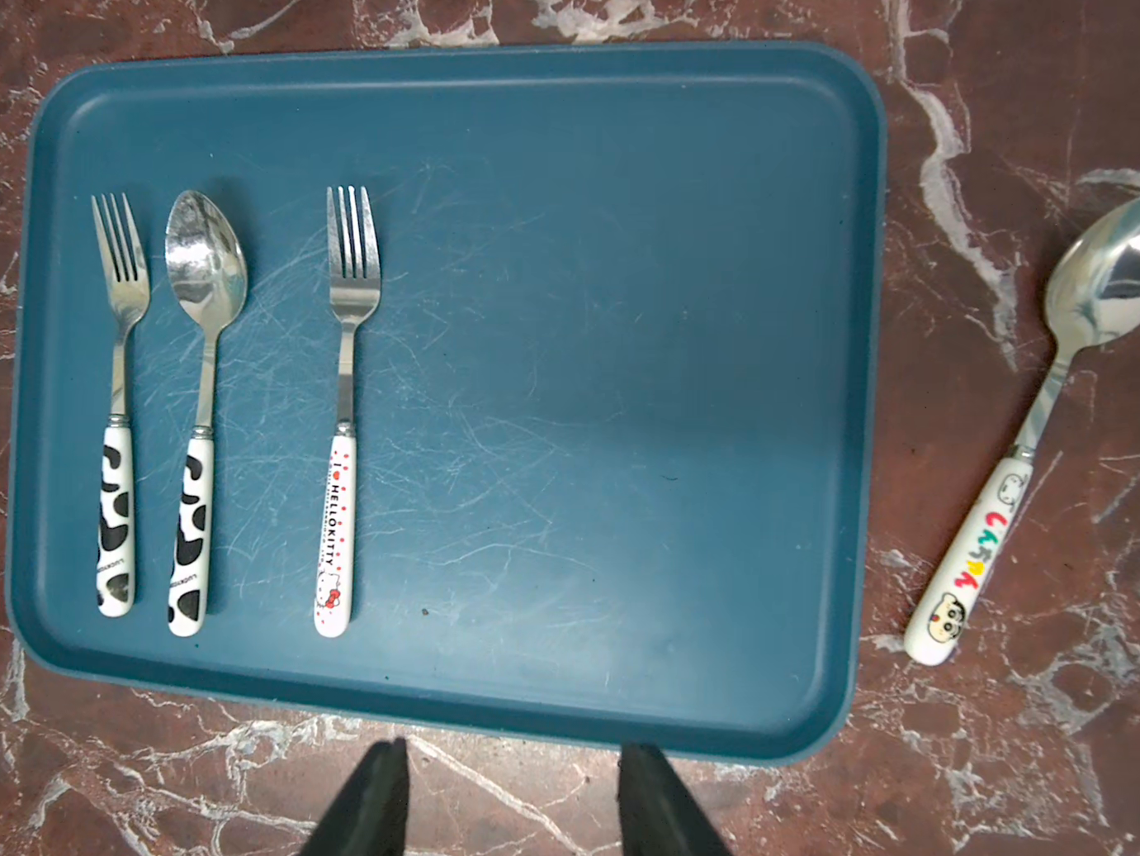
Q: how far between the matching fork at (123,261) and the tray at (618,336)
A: 23.4 cm
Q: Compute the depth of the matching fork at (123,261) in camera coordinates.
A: 26.4 cm
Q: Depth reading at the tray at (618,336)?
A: 23.6 cm
